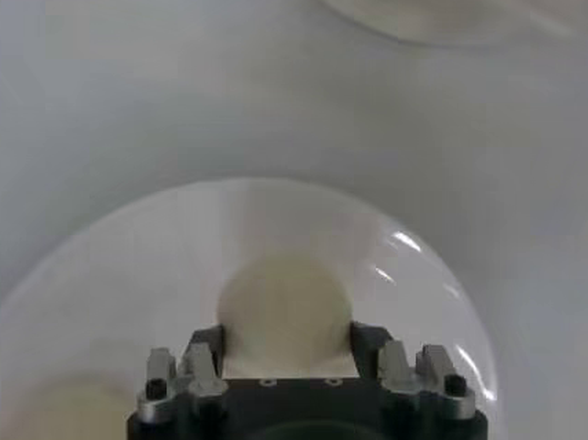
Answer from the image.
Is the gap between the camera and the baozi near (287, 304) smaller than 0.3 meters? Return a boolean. true
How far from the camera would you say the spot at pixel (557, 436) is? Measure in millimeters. 315 millimeters
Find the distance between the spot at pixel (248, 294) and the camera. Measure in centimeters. 22.8 centimeters
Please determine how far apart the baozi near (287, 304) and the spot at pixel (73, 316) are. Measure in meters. 0.111 meters
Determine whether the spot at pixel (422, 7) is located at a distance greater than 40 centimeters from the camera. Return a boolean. false
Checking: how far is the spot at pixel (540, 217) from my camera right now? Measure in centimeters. 30.6 centimeters
